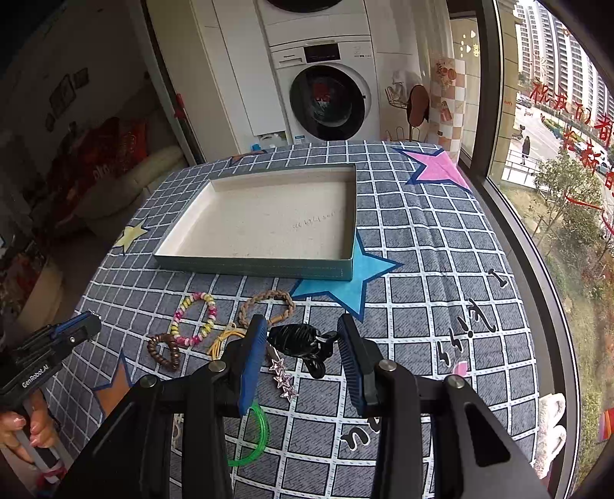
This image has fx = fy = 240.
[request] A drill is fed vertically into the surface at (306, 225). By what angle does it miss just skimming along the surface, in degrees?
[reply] 90 deg
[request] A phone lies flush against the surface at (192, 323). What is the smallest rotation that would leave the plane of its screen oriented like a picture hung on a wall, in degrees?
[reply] 90 deg
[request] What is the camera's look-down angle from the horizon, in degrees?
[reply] 46 deg
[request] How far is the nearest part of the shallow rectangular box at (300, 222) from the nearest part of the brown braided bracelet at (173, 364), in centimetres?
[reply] 9.7 centimetres
